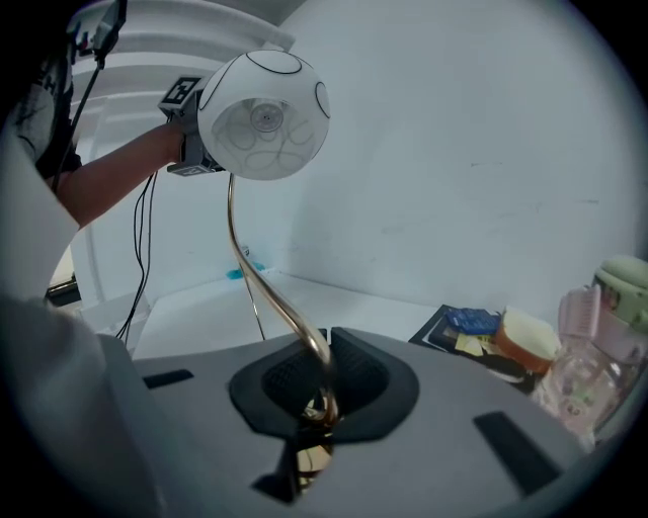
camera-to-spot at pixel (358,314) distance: 33.9 cm
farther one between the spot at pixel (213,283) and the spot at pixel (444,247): the spot at pixel (213,283)
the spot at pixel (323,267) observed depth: 54.2 cm
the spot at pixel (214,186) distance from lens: 67.2 cm
